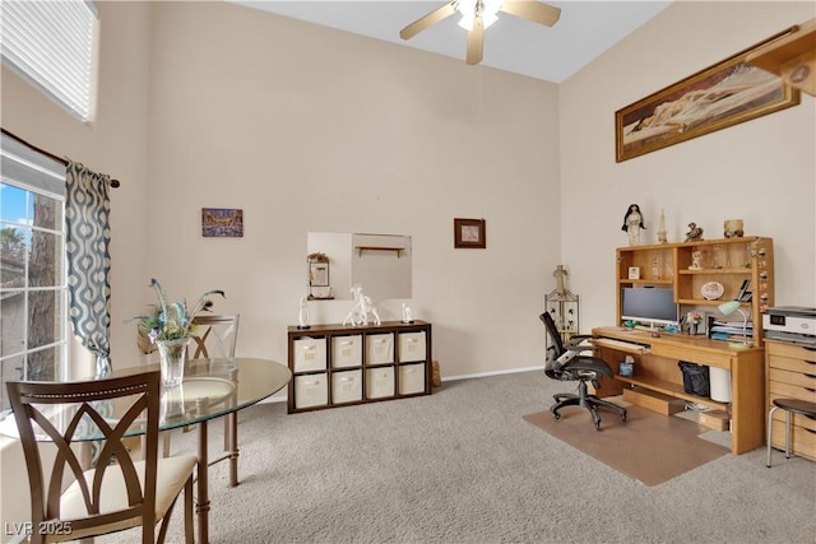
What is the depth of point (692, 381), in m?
3.04
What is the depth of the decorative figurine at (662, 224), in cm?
351.2
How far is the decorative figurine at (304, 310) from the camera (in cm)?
363.5
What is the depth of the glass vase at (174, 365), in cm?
182.1
